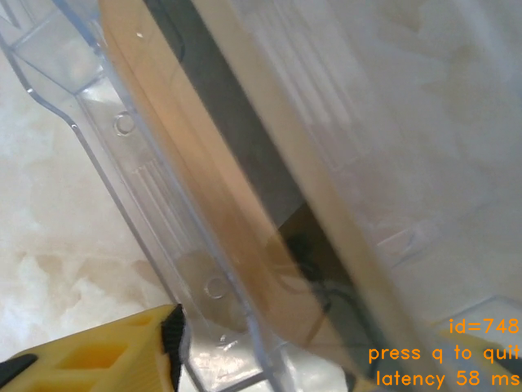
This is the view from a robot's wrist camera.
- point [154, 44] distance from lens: 10.5 cm.
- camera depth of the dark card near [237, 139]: 10.4 cm.
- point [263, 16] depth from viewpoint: 10.2 cm.
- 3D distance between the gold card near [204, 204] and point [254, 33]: 5.7 cm.
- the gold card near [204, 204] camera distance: 10.6 cm.
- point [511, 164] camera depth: 9.7 cm.
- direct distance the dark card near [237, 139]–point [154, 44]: 4.2 cm.
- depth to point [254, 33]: 10.2 cm.
